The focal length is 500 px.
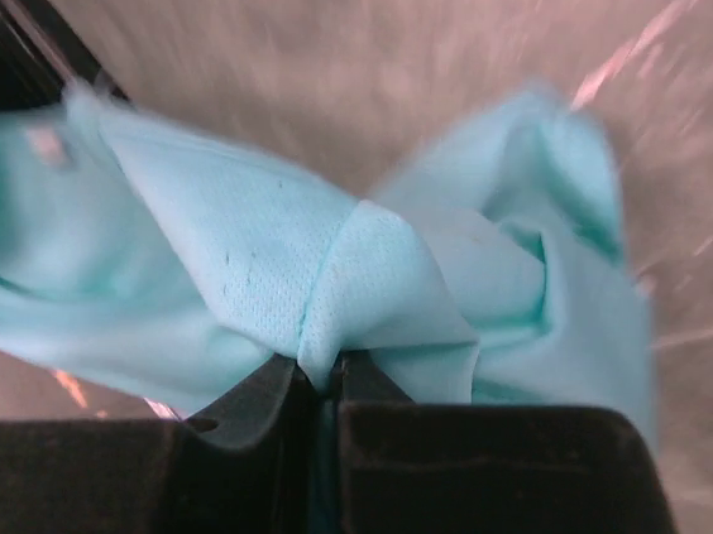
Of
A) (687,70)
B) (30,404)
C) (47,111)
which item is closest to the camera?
(687,70)

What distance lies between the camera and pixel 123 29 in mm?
266

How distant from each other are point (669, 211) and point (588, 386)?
85 millimetres

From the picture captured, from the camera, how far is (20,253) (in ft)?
0.869

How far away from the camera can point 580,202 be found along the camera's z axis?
0.684 ft

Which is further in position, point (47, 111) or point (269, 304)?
point (47, 111)

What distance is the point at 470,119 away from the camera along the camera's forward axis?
0.745 feet

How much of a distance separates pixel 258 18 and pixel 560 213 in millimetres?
172

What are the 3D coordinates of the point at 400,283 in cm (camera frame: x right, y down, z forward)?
(1.1, 0.4, 12.4)

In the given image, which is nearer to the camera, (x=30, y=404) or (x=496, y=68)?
(x=496, y=68)

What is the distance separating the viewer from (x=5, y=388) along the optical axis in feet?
1.059

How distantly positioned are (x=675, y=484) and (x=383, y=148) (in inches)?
8.12

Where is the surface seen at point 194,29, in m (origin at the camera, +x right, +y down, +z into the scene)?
(-0.084, -0.123, 0.256)

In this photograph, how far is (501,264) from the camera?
18.1 cm

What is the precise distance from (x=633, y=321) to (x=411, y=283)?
139mm

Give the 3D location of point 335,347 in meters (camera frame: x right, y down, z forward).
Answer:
(-0.005, 0.019, 0.116)

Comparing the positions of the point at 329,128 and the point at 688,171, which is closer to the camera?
the point at 688,171

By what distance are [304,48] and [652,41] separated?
15.3 centimetres

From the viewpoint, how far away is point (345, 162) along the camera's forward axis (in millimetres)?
245

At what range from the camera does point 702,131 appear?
20.5cm

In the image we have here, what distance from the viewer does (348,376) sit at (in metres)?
0.099

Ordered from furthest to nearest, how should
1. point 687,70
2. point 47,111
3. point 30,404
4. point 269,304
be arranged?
point 30,404 > point 47,111 > point 687,70 > point 269,304
